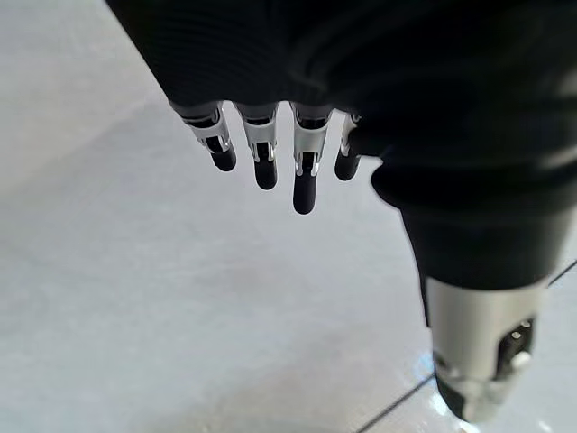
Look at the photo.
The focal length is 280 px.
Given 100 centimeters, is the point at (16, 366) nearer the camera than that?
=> Yes.
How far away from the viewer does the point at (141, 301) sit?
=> About 60.5 centimeters.
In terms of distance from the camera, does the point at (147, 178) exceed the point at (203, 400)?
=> Yes.
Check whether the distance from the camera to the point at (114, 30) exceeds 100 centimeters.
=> No.
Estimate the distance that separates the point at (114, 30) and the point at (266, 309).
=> About 75.9 centimeters.
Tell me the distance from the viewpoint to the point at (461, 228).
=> About 6.2 centimeters.
